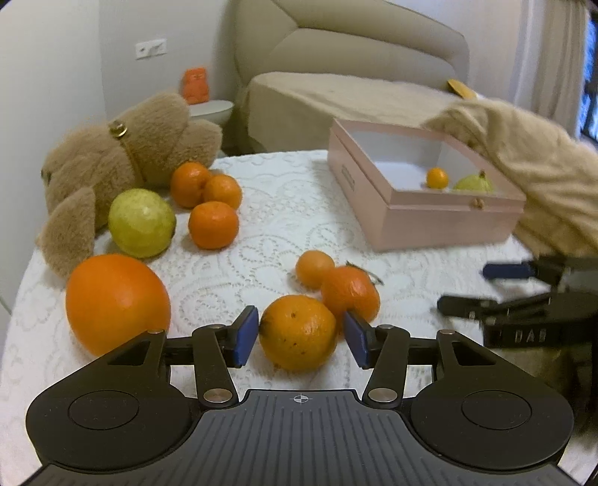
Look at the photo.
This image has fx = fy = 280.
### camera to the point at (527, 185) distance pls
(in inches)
Roughly 11.4 inches.

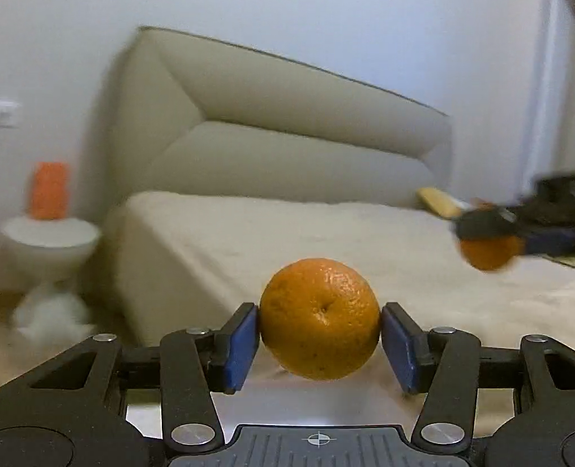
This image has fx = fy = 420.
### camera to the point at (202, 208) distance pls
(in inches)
Roughly 53.2 inches.

